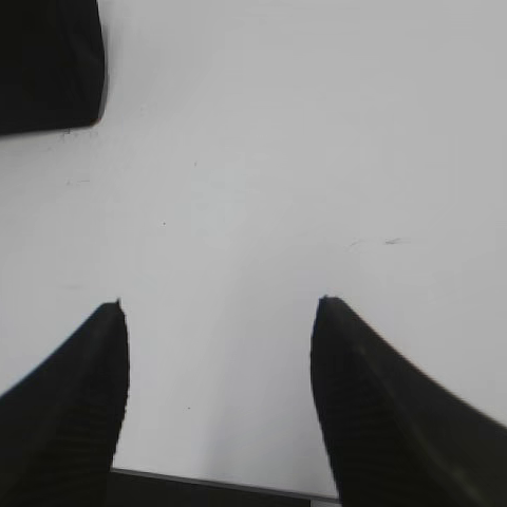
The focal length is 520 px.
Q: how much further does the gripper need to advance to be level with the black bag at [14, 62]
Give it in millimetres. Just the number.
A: 330
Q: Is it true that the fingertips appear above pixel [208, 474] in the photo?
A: yes
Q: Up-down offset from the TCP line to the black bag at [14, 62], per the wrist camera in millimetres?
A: up 26
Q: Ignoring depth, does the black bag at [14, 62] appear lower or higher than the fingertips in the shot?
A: higher
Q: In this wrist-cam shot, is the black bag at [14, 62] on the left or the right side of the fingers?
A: left
